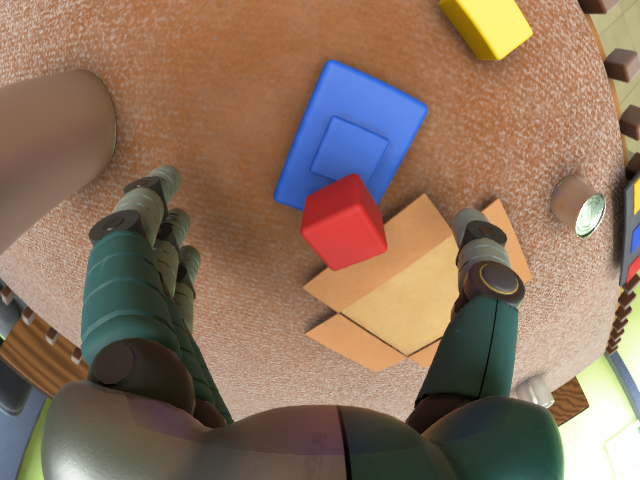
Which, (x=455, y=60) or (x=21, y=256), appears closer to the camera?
(x=455, y=60)

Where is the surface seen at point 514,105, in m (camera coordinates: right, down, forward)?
(0.180, -0.125, 0.187)

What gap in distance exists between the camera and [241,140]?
21.4 cm

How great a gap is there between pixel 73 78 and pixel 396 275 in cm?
37.9

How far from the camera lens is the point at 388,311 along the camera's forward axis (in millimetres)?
322

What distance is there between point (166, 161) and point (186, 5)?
0.143 meters

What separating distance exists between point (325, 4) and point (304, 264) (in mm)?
245

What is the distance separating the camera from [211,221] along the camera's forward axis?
0.258 meters

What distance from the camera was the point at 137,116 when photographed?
0.194 metres

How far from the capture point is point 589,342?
47.0 centimetres

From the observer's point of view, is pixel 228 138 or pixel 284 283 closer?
pixel 228 138

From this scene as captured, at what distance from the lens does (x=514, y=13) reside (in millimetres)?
116

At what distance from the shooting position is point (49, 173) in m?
0.126

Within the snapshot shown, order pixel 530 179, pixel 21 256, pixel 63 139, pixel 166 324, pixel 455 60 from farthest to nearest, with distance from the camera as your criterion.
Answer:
pixel 21 256
pixel 530 179
pixel 455 60
pixel 63 139
pixel 166 324

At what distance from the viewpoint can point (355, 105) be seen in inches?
7.41

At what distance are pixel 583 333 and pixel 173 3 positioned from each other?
3.077ft

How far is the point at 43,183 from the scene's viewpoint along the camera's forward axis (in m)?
0.122

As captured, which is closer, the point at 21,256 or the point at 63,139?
the point at 63,139

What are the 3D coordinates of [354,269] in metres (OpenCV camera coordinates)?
(0.035, 0.030, 0.278)

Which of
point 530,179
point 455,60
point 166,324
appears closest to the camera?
point 166,324

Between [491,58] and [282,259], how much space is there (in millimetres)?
270

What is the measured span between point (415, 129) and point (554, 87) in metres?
0.171

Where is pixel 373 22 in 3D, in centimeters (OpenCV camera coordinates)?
(4.1, -16.6, 16.0)
